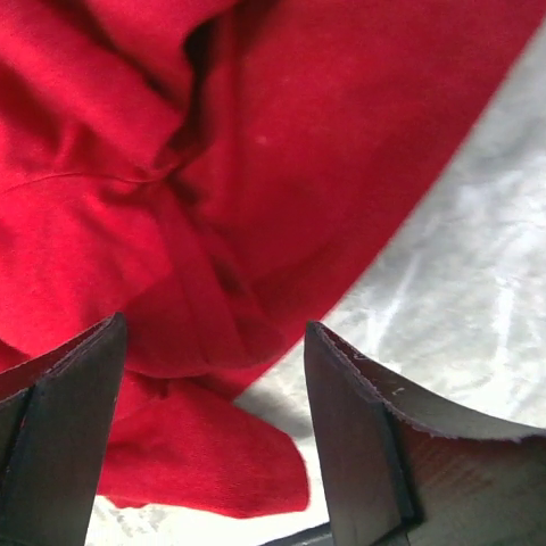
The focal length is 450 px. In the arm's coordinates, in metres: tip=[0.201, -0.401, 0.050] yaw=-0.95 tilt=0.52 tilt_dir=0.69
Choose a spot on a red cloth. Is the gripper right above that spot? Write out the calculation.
Red cloth: at (196, 167)
Going straight down, the gripper lands at: (215, 322)
Error right in the image ≈ -0.007 m
Error up in the image ≈ 0.050 m
Image right, in the arm's axes = (cos(yaw), sin(yaw)) = (cos(-0.95), sin(-0.95)) = (0.582, -0.813)
Image up, in the arm's axes = (-sin(yaw), cos(yaw)) = (0.813, 0.582)
Move = error right × image right + error up × image up = -0.007 × (0.582, -0.813) + 0.050 × (0.813, 0.582) = (0.037, 0.035) m
New position = tip + move = (0.201, -0.401) + (0.037, 0.035) = (0.238, -0.366) m
Distance to move = √(0.037² + 0.035²) = 0.051 m
Lined up (within 0.02 m)? 0.051 ≥ 0.02, so no
